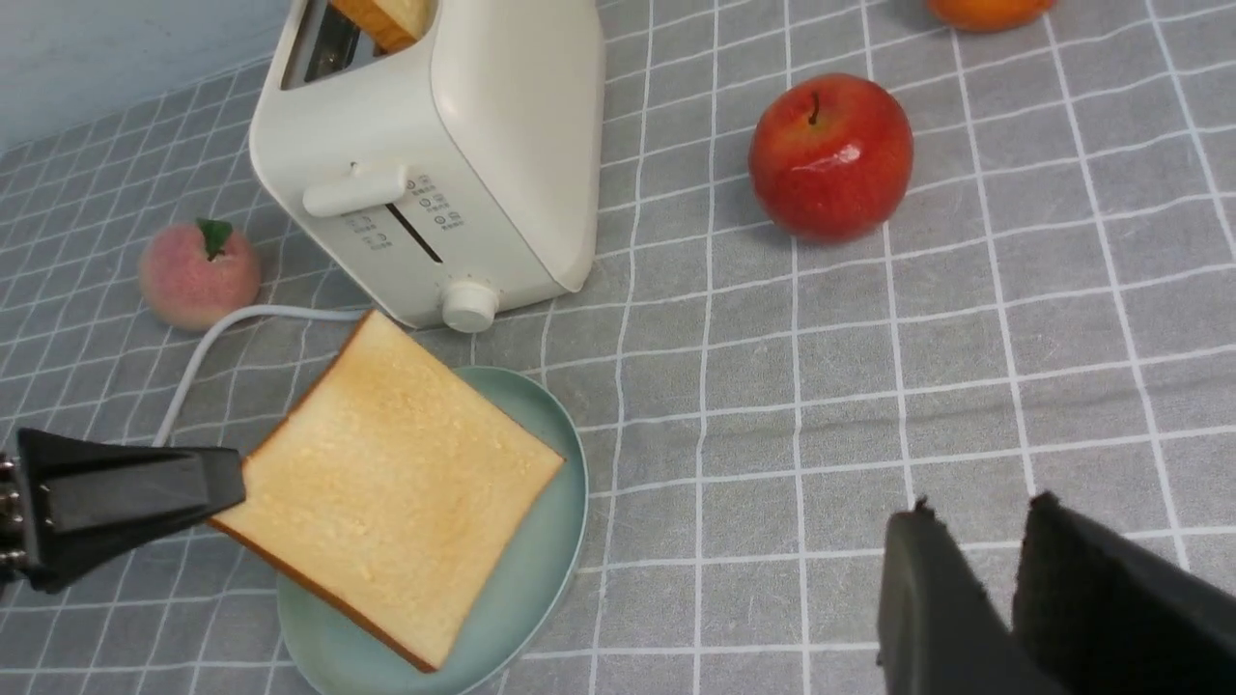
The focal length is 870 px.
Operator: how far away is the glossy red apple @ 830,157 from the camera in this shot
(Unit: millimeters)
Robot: About 431 mm
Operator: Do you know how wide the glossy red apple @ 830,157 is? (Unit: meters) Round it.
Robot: About 0.08 m
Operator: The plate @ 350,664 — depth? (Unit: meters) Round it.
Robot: About 0.45 m
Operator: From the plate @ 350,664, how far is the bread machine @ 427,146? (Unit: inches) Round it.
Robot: About 10 in
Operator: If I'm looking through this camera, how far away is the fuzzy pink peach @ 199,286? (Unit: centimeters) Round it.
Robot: About 59 cm
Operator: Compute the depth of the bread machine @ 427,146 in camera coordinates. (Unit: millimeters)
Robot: About 408 mm
